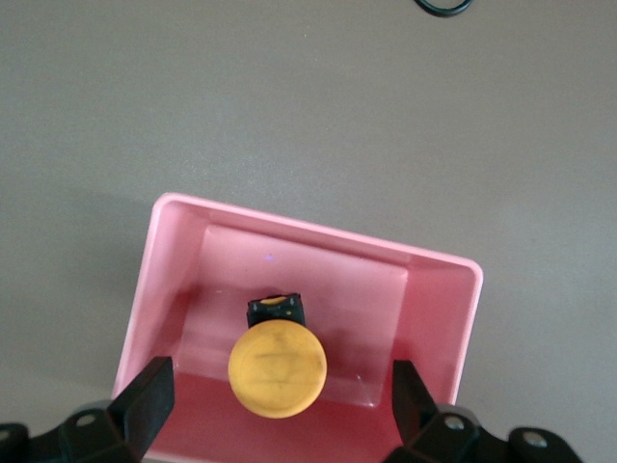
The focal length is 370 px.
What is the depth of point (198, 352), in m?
0.22
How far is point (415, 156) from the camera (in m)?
0.23
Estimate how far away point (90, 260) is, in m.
0.22
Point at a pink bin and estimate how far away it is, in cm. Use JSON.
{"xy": [384, 301], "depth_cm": 23.0}
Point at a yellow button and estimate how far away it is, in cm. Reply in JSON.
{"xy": [277, 370], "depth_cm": 14.4}
